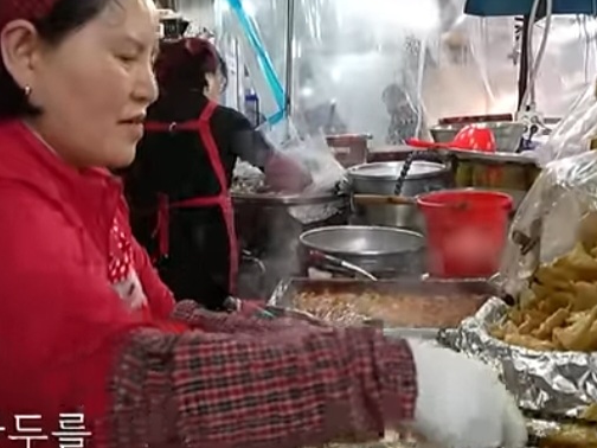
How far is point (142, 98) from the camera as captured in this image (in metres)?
0.63

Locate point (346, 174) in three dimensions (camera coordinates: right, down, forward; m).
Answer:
(0.13, -0.13, 2.24)

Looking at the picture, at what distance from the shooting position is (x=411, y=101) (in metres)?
4.12

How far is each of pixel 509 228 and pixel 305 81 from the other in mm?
2830

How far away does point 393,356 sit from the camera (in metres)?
0.52

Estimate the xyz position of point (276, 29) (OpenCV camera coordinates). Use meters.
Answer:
(-0.10, -0.88, 3.87)

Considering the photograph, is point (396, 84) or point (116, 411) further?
point (396, 84)

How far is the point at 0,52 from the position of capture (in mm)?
604

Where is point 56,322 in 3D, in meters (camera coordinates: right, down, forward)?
(-0.14, 0.06, 0.49)

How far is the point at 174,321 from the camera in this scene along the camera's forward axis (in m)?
0.79

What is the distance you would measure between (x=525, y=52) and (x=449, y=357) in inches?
87.0

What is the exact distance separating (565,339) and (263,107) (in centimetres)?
280

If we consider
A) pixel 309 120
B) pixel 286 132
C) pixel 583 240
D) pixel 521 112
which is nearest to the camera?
pixel 583 240

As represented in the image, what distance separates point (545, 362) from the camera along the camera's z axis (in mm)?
908

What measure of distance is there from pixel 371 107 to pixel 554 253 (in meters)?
3.11

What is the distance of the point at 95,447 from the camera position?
0.52 m

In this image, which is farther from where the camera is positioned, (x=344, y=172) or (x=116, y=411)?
(x=344, y=172)

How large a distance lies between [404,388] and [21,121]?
12.7 inches

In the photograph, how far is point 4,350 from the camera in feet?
1.66

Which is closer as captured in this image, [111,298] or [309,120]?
[111,298]

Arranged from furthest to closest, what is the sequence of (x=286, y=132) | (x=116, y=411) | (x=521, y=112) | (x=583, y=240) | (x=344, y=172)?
(x=286, y=132), (x=521, y=112), (x=344, y=172), (x=583, y=240), (x=116, y=411)

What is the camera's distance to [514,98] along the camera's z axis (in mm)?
4058

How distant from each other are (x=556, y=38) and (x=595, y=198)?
8.25 ft
